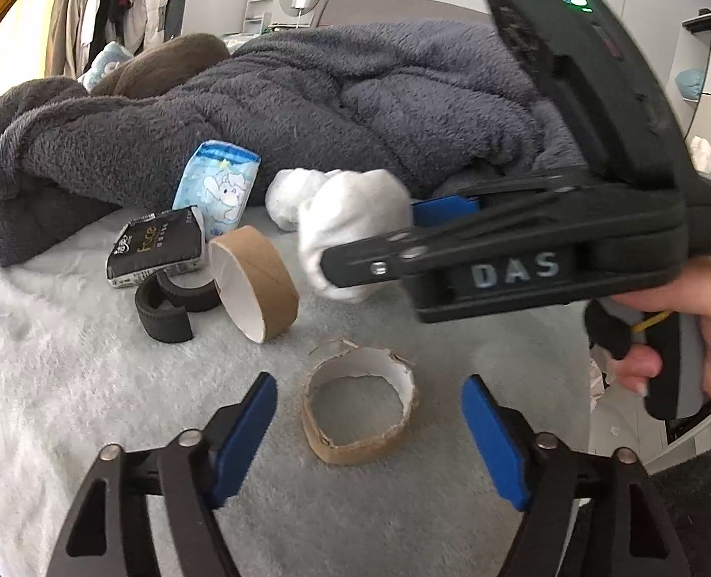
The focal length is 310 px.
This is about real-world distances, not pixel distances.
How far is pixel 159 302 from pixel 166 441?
0.280 feet

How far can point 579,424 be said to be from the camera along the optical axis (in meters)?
0.13

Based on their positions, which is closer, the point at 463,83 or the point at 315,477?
the point at 315,477

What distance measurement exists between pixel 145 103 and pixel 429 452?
1.164 feet

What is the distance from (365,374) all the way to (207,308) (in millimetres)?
94

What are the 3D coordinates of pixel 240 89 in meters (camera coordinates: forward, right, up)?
(0.255, -0.122, 0.208)

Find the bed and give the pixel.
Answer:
[71,366]

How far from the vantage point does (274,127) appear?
243 millimetres

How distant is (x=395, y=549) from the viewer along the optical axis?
81 millimetres

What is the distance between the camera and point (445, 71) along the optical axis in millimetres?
240

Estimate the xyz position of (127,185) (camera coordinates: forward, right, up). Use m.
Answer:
(0.186, -0.183, 0.083)

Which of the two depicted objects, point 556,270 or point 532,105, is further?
point 532,105

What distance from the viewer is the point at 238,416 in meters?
0.08

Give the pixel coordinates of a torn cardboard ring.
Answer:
(361,410)

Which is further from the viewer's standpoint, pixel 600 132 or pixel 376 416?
pixel 376 416

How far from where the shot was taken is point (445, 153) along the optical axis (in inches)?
10.06

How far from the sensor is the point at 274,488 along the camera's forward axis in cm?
9.4

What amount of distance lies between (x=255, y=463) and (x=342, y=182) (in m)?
0.12

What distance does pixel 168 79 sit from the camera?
0.26 m
